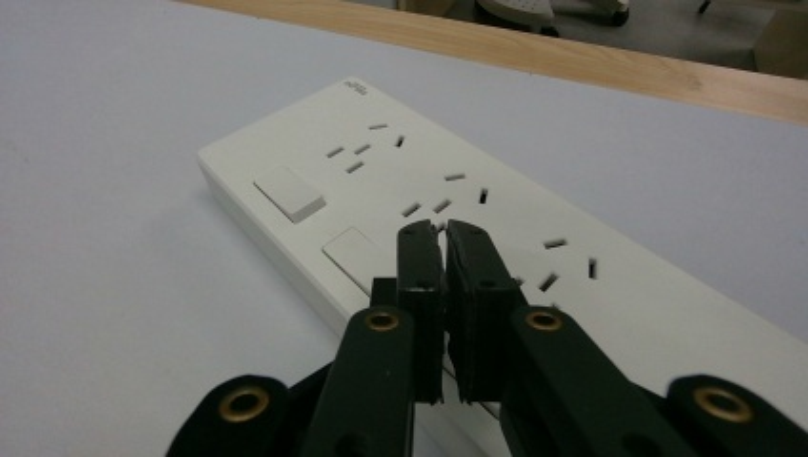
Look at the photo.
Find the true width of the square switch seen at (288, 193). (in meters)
0.014 m
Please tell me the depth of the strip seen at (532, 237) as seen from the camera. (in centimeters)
13.6 cm
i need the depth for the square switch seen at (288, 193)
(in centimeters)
14.9 cm
